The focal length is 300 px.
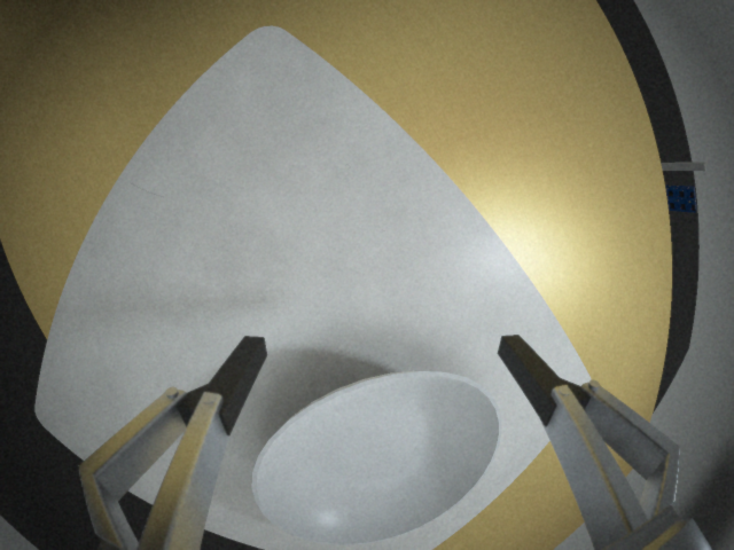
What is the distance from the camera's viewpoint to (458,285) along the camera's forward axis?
204mm

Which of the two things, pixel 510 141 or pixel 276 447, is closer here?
pixel 276 447

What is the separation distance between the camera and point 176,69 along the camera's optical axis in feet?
0.414

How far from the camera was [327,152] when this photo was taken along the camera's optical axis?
164 mm

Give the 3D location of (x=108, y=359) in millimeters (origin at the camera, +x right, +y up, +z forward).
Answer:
(-182, -59, 145)

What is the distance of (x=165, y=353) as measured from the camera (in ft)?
0.517

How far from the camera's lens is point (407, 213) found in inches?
7.26

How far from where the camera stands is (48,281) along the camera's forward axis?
12.2 cm

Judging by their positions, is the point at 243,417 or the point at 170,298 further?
the point at 243,417

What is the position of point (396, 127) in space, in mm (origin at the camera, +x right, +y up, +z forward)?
(19, 94, 172)

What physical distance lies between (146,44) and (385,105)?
0.175 m

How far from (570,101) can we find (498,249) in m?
0.184

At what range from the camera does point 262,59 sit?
0.141 metres

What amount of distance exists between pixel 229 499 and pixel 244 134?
0.947 feet

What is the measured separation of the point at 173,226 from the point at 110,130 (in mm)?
85

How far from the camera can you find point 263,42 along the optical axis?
138mm

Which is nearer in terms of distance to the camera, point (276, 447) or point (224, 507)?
point (276, 447)

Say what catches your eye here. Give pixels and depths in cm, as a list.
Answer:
- bowl [377, 457]: 21.2 cm
